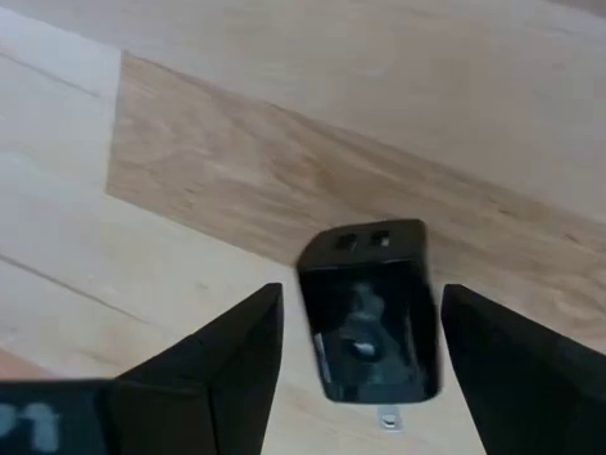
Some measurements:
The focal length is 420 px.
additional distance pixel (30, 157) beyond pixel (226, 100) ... 0.022 metres
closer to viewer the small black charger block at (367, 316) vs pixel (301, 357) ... the small black charger block at (367, 316)
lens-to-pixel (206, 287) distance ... 0.138 metres
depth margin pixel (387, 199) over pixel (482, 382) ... 0.032 metres
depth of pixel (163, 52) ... 0.118 metres
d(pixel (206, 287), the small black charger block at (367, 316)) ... 0.065 metres
